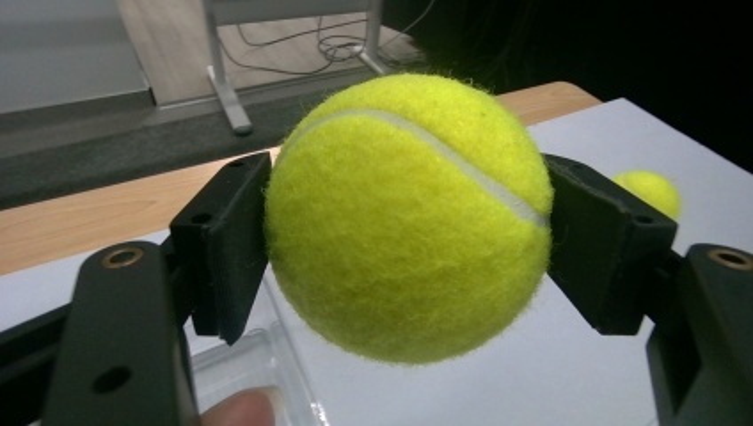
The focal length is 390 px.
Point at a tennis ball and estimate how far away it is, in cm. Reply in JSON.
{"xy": [409, 217], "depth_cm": 7.8}
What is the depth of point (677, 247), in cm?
37.9
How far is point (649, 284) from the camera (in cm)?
7.8
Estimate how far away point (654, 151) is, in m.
0.497
